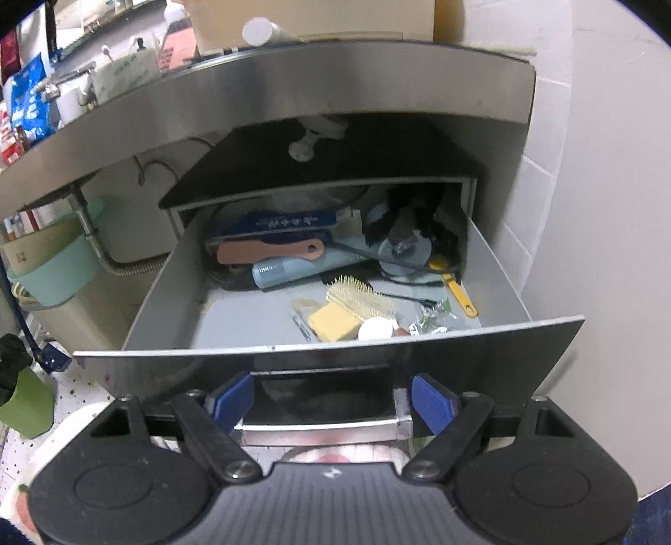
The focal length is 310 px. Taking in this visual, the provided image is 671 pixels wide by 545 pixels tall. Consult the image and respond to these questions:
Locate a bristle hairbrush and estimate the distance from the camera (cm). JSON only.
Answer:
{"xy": [360, 298], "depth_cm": 39.7}

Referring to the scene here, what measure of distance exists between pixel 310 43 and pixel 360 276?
1.023ft

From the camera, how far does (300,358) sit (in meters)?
0.215

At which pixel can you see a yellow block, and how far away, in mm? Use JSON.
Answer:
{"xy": [335, 320], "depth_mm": 376}

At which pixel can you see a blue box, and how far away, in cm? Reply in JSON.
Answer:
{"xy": [289, 222], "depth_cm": 45.5}

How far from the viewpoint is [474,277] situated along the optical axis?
38.1cm

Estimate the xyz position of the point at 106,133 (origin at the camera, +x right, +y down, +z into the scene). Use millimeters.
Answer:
(-252, -186, 234)

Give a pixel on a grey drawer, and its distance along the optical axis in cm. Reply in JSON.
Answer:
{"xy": [495, 268], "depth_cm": 31.8}

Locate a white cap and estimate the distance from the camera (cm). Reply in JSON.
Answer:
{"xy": [375, 329], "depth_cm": 26.5}

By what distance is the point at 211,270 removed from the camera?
1.540ft

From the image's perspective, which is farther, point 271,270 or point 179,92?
point 271,270

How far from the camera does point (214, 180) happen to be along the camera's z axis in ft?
1.419

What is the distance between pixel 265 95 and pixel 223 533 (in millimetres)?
310

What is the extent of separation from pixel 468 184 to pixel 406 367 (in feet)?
1.014

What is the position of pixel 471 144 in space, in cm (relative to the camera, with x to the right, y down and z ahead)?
(21.6, -25.2, 41.7)

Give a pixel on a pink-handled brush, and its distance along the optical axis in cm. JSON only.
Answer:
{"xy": [269, 252], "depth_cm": 44.1}

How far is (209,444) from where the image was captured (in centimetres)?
6.4

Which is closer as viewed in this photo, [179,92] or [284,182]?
[179,92]

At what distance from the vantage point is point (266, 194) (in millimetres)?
394

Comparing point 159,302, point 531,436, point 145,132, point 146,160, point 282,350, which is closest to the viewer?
point 531,436

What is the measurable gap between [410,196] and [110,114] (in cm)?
39.4

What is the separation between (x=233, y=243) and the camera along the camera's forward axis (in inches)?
17.95

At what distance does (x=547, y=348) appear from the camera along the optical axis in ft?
0.693
